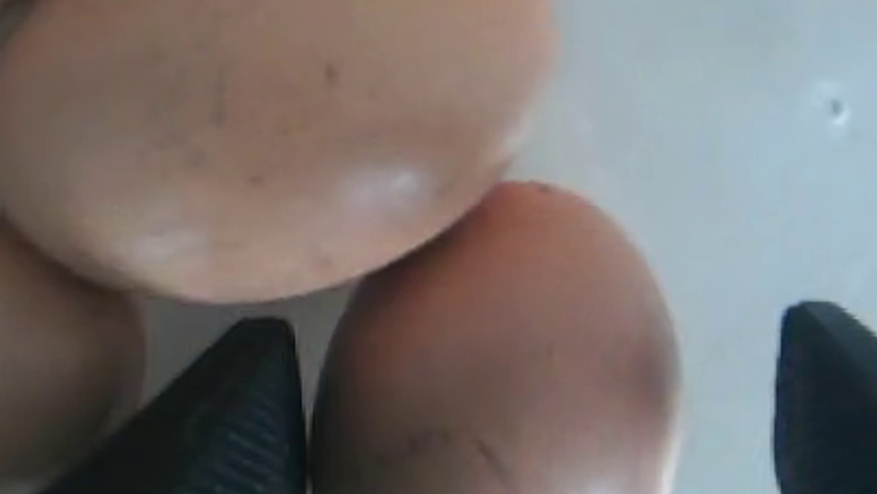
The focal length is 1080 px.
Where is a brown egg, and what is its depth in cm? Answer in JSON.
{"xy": [495, 416], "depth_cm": 10.3}
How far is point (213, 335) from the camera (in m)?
0.15
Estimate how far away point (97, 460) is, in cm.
8.7
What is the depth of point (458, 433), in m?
0.10
